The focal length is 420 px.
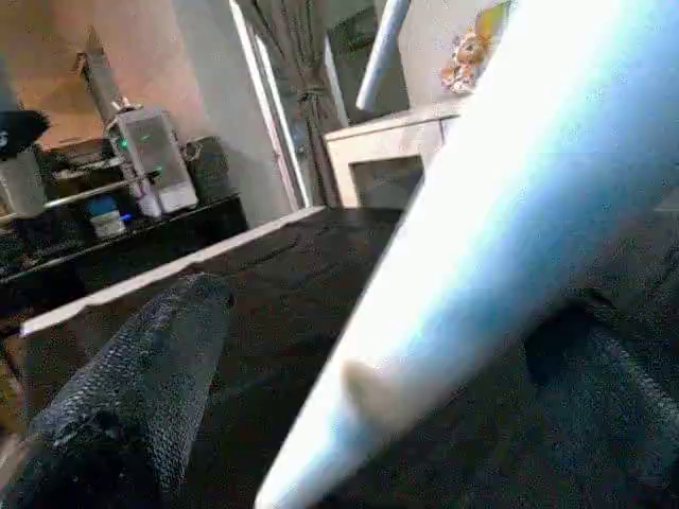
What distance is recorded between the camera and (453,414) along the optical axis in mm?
298

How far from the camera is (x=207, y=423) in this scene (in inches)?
13.81

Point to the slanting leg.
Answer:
(499, 234)
